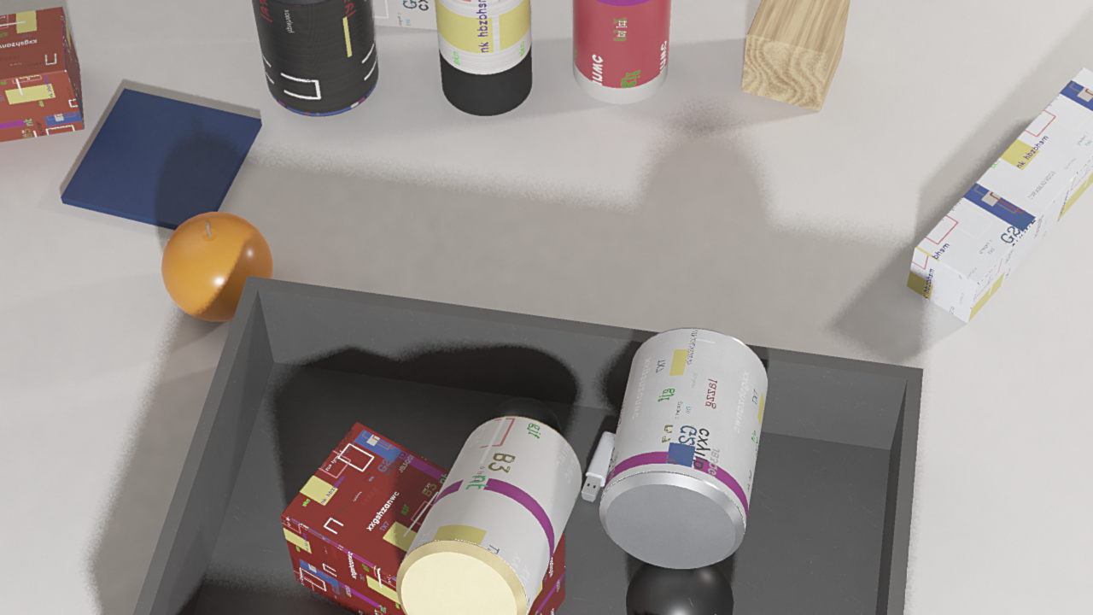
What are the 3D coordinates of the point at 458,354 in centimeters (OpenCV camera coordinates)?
(-5.0, 2.7, 112.1)

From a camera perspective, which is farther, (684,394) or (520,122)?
(520,122)

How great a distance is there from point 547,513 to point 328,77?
15.37 inches

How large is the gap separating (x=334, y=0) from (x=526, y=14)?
12.1 centimetres

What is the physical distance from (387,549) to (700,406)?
0.176 m

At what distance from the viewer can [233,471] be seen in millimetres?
1106

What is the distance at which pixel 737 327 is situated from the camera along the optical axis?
1.177 m

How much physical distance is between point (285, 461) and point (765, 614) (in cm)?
28.5

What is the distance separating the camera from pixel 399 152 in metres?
1.262

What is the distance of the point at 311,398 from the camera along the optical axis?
1147 millimetres

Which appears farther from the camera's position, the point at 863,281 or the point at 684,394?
the point at 863,281

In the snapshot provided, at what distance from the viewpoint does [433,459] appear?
1121 mm

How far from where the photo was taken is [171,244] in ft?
3.785

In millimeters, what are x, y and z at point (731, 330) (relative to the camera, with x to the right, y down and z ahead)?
(111, 14, 1176)

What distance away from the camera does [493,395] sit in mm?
1146

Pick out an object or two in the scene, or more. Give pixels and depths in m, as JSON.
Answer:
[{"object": "tile", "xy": [161, 160], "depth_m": 1.253}, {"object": "plug", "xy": [599, 467], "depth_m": 1.103}]

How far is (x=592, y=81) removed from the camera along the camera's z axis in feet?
4.189
